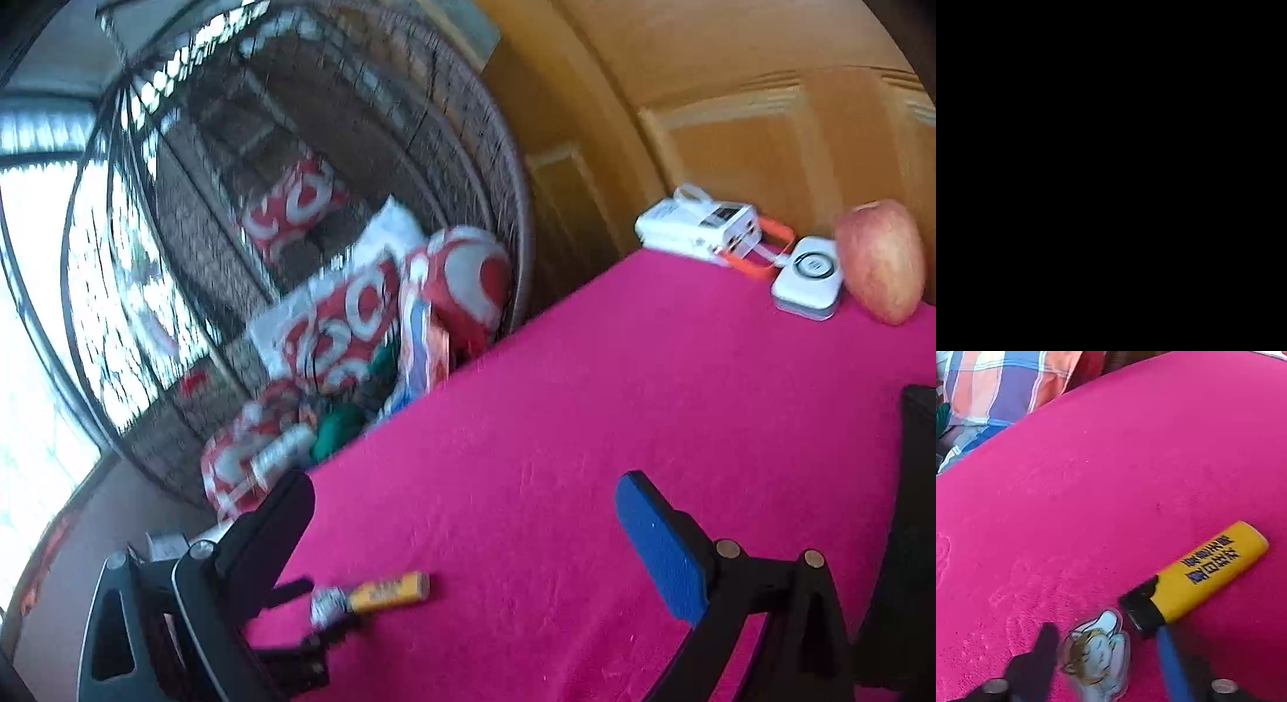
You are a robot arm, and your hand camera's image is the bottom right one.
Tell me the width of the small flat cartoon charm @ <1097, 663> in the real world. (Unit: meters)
0.027

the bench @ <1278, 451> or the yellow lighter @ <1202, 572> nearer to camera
yellow lighter

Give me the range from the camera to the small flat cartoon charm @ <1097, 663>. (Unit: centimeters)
10.7

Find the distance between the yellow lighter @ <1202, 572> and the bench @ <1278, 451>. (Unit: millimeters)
139

